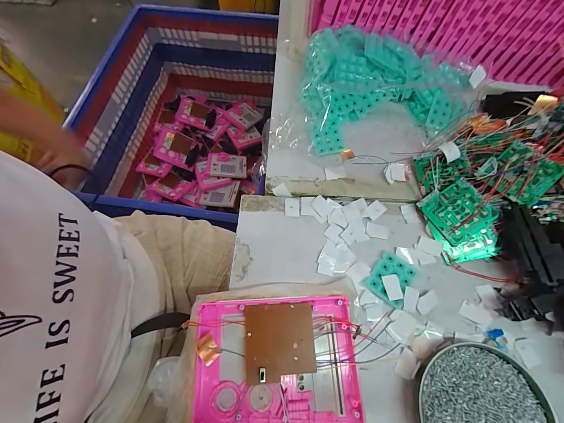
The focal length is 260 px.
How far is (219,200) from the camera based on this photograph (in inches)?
40.35

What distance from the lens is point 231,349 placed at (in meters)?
0.28

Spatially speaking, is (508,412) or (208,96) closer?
(508,412)

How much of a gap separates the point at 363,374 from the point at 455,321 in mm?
132

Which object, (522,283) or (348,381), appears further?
(522,283)

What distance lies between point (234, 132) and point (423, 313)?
1054 mm

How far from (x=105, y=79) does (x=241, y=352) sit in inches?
39.87

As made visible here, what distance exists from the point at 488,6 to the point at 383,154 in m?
0.25

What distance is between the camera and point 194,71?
1195 millimetres

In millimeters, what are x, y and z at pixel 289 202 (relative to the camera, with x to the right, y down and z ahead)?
(11, -13, 379)

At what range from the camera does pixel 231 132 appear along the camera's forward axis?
3.831 feet

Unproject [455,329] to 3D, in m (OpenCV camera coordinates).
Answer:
(0.211, 0.144, 0.312)

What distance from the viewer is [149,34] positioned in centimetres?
104.9

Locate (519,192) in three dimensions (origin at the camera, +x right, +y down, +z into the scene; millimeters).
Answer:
(306, -24, 331)

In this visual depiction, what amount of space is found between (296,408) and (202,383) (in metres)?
0.10

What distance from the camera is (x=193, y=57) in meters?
1.14

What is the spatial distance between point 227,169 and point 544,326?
0.95m

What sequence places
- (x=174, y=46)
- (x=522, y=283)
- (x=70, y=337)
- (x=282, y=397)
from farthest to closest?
(x=174, y=46), (x=522, y=283), (x=282, y=397), (x=70, y=337)

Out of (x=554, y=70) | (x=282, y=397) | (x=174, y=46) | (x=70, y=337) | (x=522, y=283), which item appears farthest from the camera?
(x=174, y=46)

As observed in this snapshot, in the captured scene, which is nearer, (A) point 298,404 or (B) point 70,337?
(B) point 70,337

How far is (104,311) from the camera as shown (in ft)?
0.79

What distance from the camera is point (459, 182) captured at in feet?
1.16

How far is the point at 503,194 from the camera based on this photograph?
0.34 meters
